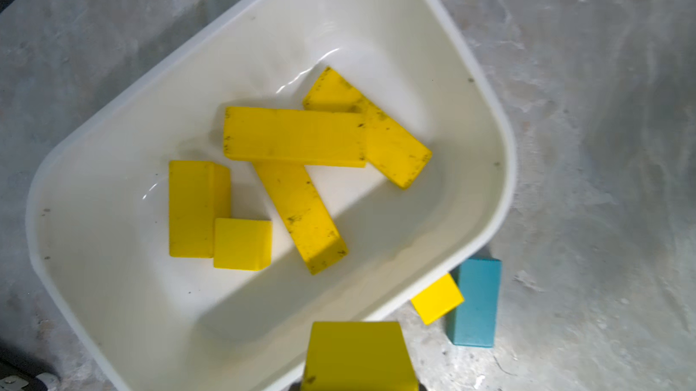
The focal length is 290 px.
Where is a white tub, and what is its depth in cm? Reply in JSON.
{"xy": [134, 306], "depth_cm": 18.8}
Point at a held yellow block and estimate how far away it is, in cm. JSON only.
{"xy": [357, 354], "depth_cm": 8.1}
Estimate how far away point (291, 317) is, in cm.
21.7
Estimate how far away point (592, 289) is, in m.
0.215
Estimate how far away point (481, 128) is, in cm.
15.9
